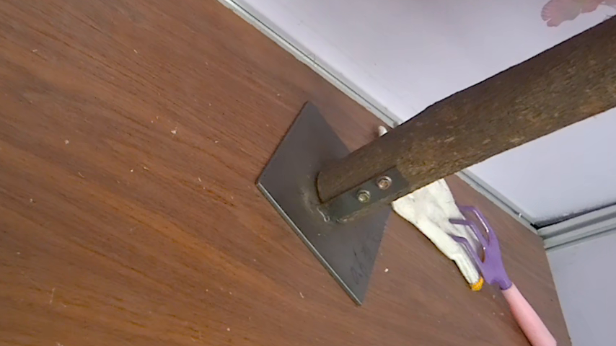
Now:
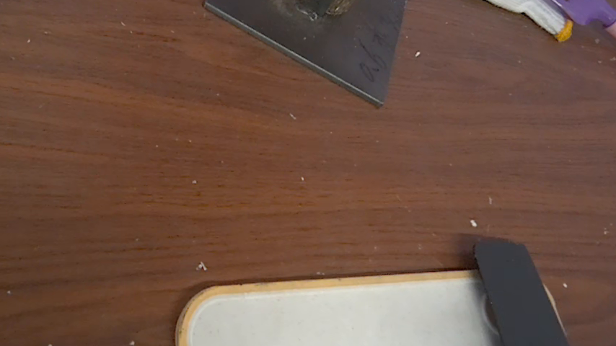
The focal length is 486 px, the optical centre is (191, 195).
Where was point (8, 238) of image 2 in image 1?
[88, 339]
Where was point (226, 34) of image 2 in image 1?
[266, 212]
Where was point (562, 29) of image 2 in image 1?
[476, 282]
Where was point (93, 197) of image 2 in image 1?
[155, 321]
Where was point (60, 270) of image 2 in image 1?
out of view
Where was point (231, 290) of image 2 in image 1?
out of view
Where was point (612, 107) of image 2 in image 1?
out of view
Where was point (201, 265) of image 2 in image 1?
out of view
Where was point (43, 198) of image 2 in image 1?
[119, 311]
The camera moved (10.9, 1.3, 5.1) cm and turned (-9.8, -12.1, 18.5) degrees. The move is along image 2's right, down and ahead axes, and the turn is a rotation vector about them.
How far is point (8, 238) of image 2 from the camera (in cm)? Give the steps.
Same point in image 1: (88, 339)
Lens distortion: small, but non-square pixels can throw off triangulation
Estimated depth ≈ 23.7 cm
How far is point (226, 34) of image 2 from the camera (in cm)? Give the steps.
Same point in image 1: (266, 212)
Lens distortion: small, but non-square pixels can throw off triangulation
Estimated depth ≈ 32.2 cm
